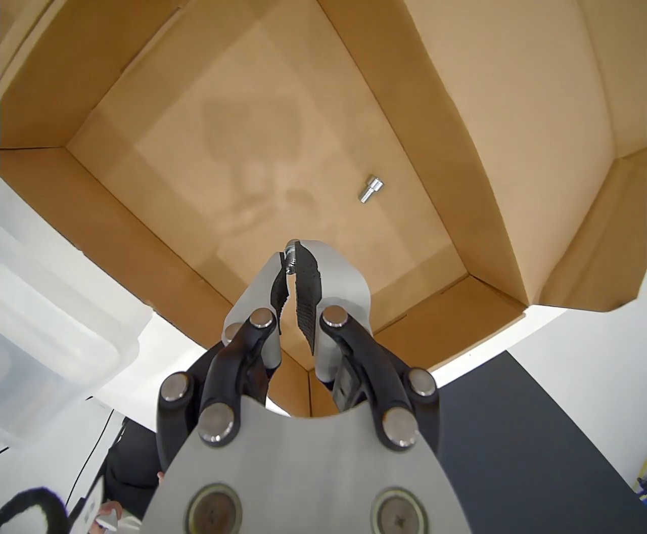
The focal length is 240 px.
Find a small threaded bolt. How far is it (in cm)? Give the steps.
Location: (374, 184)
Edge pixels: (358, 198), (379, 178)
Size in the image = √((379 − 358)² + (198 − 178)²) = 29 px
True size ≈ 2.2 cm
Depth = focal length × true size / size in the image = 240 × 2.2 / 29 = 18.2 cm
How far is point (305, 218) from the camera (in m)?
0.204
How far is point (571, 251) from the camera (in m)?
0.183
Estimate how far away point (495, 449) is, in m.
0.634
